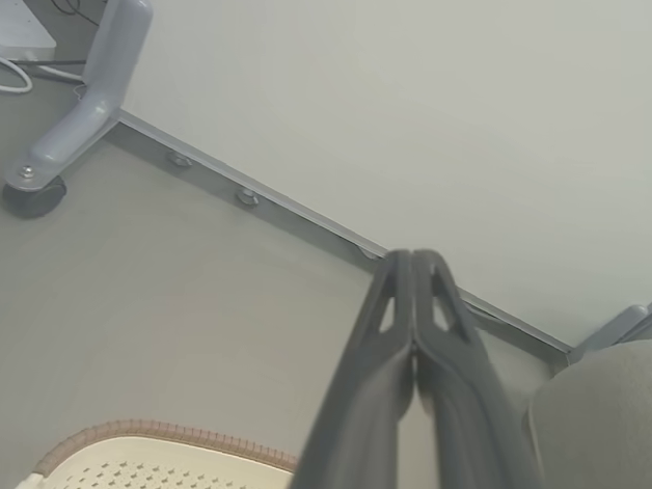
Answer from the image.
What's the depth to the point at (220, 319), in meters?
0.668
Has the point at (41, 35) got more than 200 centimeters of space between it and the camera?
no
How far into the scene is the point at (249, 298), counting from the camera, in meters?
0.707
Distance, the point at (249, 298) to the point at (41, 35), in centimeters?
53.2
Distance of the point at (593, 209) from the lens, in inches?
28.4
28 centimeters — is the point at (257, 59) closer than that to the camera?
no
